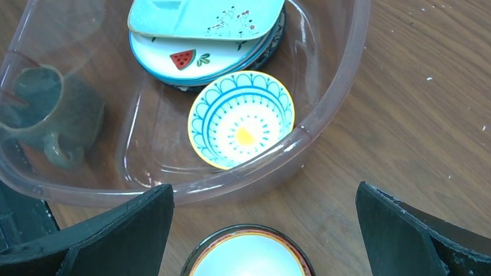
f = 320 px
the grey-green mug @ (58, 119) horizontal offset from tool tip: Left 24.2 cm
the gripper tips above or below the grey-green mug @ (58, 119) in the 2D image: Below
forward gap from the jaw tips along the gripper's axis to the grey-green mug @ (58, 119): 18.4 cm
